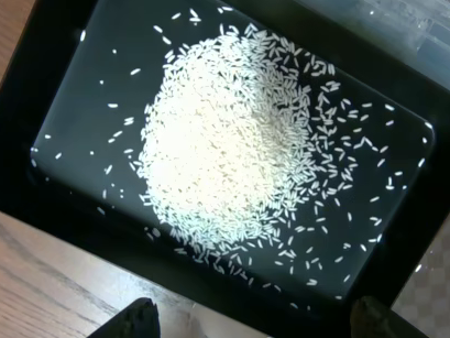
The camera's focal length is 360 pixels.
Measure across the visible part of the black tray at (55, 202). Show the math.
True span: about 27.8 cm
Edge pixels: (19, 46), (432, 237)
Apparent span = sqrt((432 - 19)^2 + (237 - 46)^2) = 455 px
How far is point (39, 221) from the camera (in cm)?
21.9
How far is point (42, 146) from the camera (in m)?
0.245
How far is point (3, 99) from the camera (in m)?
0.204
